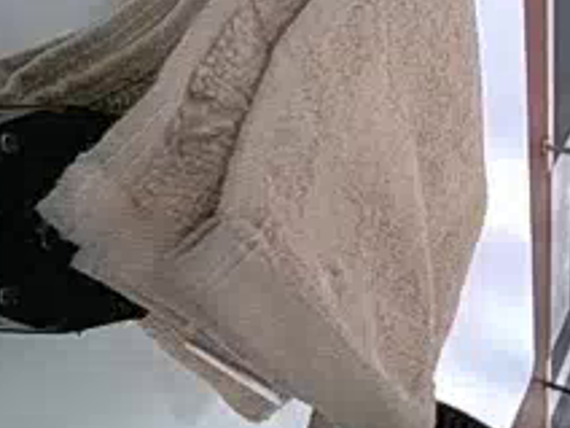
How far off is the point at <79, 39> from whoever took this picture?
0.167 m
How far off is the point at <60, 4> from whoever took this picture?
0.174 m
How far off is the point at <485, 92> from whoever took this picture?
0.407 m
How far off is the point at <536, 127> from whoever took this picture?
3.085 m
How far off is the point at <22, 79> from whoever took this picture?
0.164 m
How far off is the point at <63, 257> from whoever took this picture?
0.149 m
